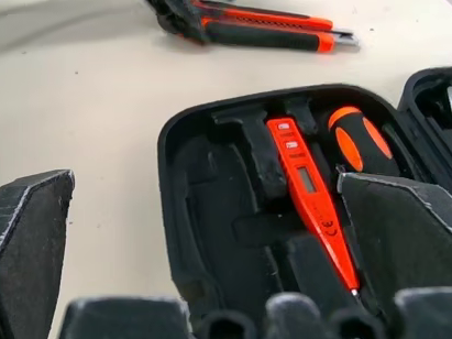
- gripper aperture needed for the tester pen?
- 19 millimetres
